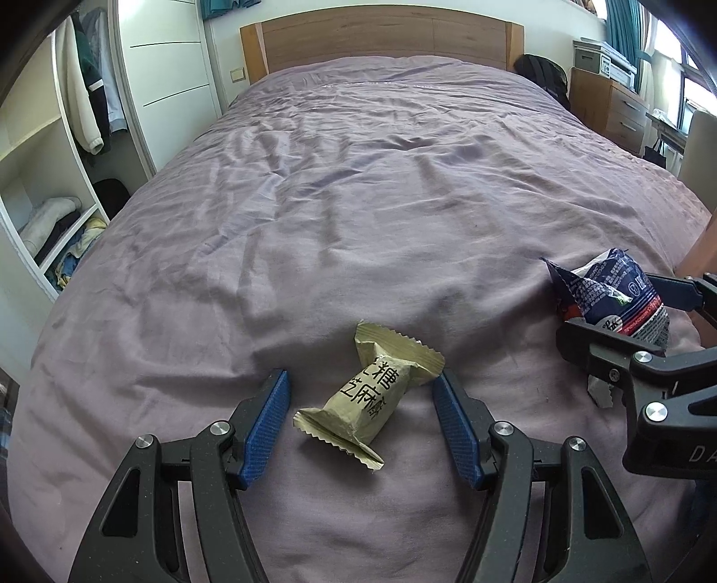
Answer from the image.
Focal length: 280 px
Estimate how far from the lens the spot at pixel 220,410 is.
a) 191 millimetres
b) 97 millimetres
b
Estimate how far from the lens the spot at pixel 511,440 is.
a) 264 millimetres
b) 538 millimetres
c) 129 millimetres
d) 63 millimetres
d
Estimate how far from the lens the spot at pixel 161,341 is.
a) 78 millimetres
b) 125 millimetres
b
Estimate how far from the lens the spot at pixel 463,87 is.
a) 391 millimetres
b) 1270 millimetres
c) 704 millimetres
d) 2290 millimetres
c
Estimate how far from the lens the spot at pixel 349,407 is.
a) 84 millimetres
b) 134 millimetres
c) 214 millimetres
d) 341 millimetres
a
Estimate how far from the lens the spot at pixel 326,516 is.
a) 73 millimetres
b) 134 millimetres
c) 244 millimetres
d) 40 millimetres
a
